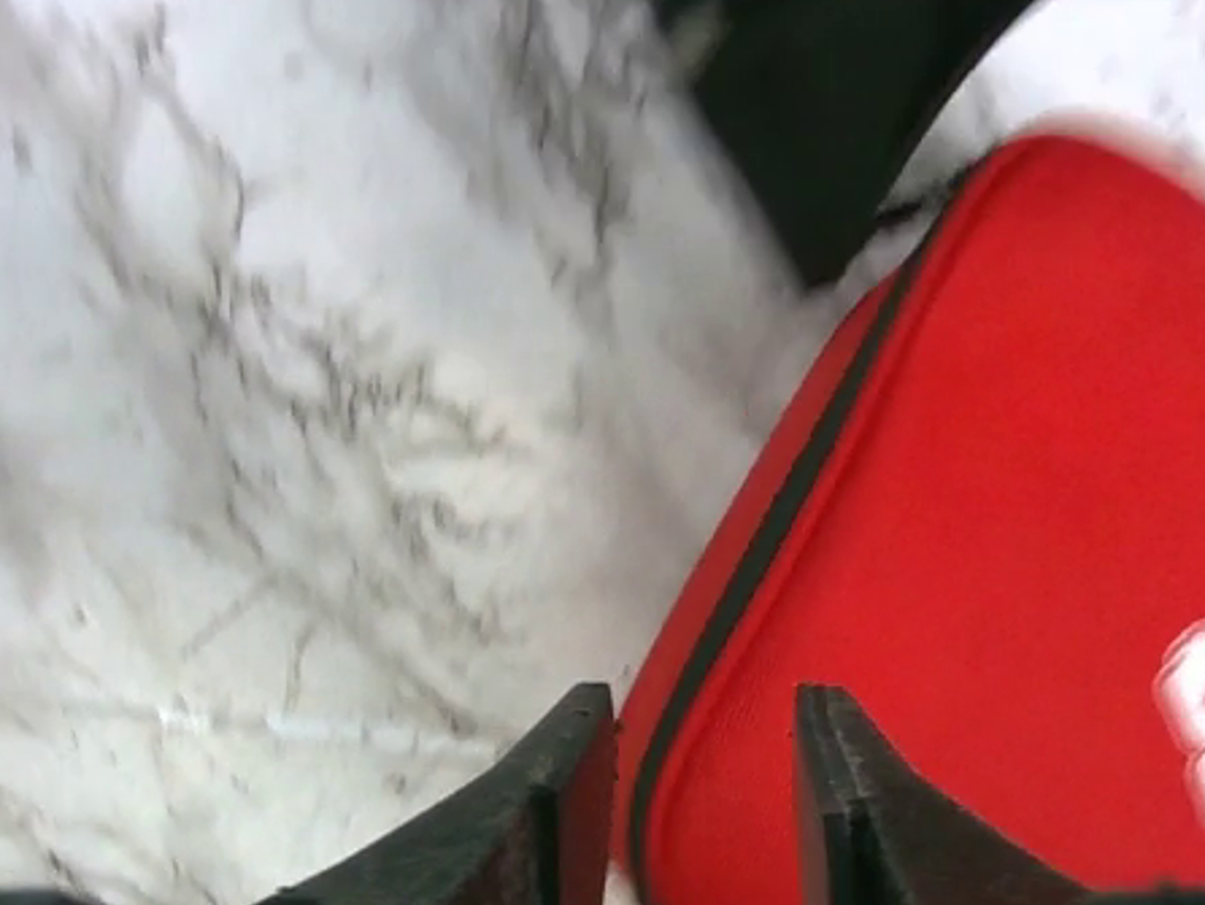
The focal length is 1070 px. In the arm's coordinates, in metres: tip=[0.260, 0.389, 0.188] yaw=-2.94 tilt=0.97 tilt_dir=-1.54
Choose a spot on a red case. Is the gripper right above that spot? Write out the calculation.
Red case: at (1176, 560)
Going straight down, the gripper lands at: (582, 675)
Error right in the image ≈ 0.135 m
Error up in the image ≈ 0.028 m
Image right, in the arm's axes = (cos(yaw), sin(yaw)) = (cos(-2.94), sin(-2.94)) = (-0.980, -0.200)
Image up, in the arm's axes = (-sin(yaw), cos(yaw)) = (0.200, -0.980)
Move = error right × image right + error up × image up = 0.135 × (-0.980, -0.200) + 0.028 × (0.200, -0.980) = (-0.127, -0.054) m
Target = tip + move = (0.260, 0.389) + (-0.127, -0.054) = (0.133, 0.335) m
Distance to move = √((-0.127)² + (-0.054)²) = 0.138 m
Lined up (within 0.02 m)? 0.138 ≥ 0.02, so no
